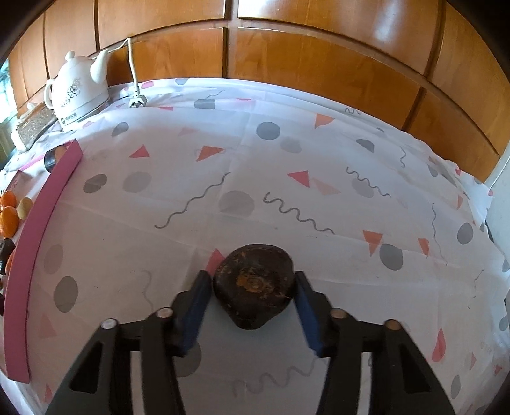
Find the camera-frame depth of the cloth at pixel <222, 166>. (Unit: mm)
Roughly 192 mm.
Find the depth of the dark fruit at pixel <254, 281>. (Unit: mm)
Roughly 103 mm.
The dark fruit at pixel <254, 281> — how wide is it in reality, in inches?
Just about 1.9 in.
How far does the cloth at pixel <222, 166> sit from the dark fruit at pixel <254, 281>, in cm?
Somewhere around 12.9 cm.
